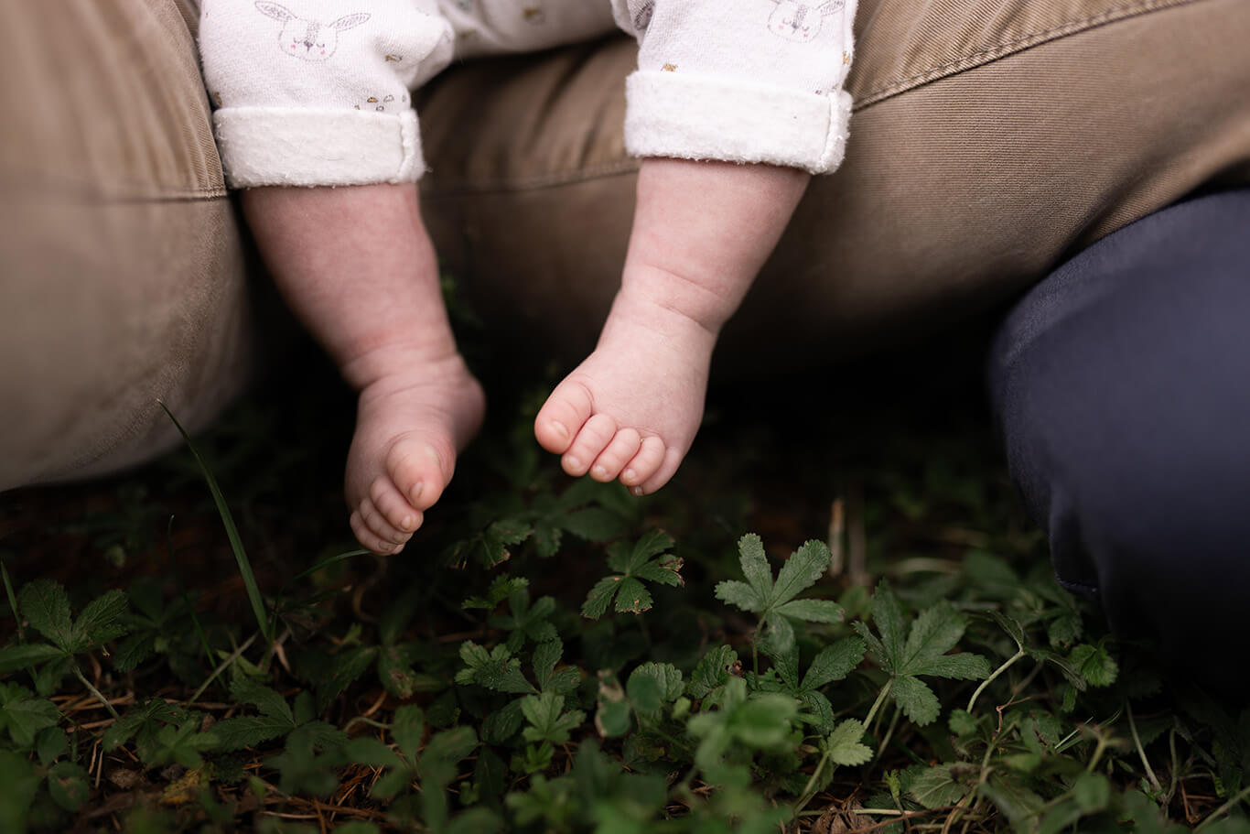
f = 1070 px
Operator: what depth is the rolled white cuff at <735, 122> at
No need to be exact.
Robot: 0.44m
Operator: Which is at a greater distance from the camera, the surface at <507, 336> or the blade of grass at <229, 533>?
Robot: the surface at <507, 336>
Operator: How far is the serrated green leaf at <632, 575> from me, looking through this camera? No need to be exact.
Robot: 0.45m
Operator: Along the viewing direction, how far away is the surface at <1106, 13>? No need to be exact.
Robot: 0.43m
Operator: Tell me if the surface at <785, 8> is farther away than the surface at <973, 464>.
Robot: no
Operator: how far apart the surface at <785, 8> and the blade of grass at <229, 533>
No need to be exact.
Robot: 0.32m
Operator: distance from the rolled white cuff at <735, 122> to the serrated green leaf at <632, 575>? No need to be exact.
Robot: 0.19m
